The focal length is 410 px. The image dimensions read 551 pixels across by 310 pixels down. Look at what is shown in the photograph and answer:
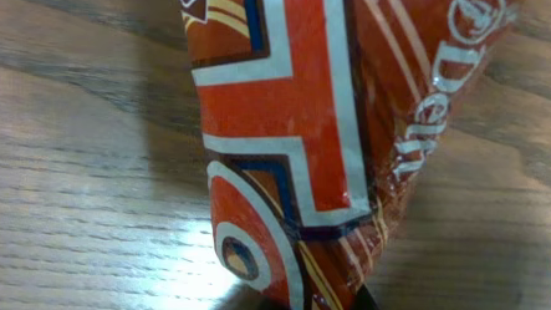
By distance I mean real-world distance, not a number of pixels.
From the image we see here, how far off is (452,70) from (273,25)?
0.02m

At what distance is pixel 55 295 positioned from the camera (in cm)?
10.9

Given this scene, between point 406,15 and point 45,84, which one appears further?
point 45,84

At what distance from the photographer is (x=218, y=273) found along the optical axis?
0.359 ft

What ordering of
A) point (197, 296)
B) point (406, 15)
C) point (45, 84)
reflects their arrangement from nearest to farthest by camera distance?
point (406, 15), point (45, 84), point (197, 296)

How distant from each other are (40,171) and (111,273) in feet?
0.10

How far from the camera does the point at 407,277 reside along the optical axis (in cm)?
11.5

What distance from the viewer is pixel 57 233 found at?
0.336ft

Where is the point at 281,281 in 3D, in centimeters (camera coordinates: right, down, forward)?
(0.1, 2.0, 6.4)

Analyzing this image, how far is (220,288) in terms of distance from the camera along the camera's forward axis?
4.38 inches

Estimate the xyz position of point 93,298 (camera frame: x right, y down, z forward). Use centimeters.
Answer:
(-4.7, 3.7, 11.0)

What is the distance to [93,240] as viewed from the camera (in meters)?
0.10

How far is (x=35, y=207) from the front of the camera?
10.0 centimetres

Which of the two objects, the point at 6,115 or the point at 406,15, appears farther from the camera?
the point at 6,115

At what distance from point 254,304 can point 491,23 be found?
0.303 ft

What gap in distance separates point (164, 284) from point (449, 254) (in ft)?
0.26

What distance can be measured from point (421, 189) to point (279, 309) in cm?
5.3

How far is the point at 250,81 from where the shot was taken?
2.11 inches

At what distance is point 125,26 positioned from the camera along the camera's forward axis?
8.7 cm

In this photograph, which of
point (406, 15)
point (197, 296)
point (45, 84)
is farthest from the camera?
point (197, 296)

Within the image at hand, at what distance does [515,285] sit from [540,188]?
0.03 meters

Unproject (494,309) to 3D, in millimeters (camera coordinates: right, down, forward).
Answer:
(69, 48, 122)
